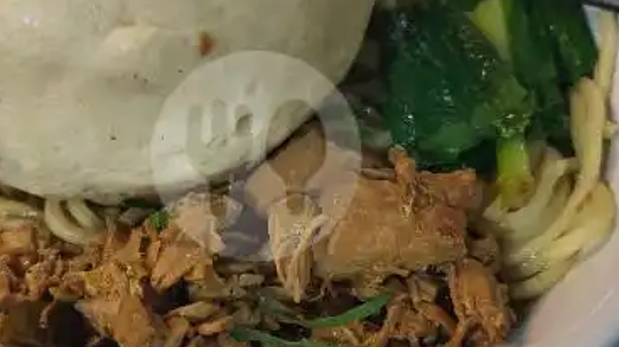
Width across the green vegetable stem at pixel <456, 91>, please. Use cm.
Around 2.8cm.
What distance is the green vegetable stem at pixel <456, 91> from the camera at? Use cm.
Around 32.0cm.
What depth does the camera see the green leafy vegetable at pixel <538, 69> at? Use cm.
Around 33.3cm.
